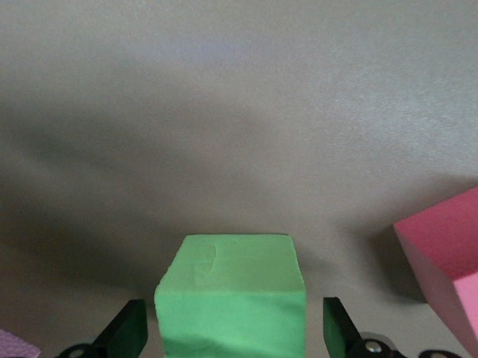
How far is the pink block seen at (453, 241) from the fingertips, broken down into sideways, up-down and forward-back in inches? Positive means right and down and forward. (+4, -2, -1)
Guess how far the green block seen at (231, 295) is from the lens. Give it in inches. 5
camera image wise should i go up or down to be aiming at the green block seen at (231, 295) up
